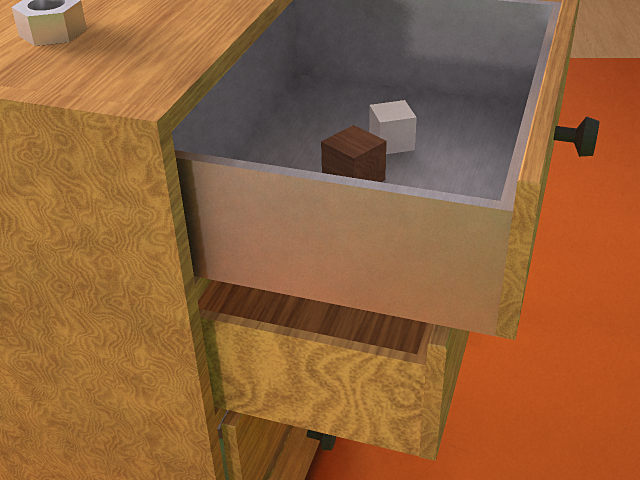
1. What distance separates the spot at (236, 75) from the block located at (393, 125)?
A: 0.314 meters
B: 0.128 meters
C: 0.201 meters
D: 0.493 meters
B
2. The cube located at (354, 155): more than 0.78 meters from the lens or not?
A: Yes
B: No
B
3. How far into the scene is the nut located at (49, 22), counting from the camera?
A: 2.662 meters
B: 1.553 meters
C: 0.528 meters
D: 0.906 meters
C
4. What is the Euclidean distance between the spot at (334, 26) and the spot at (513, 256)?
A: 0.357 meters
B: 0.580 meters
A
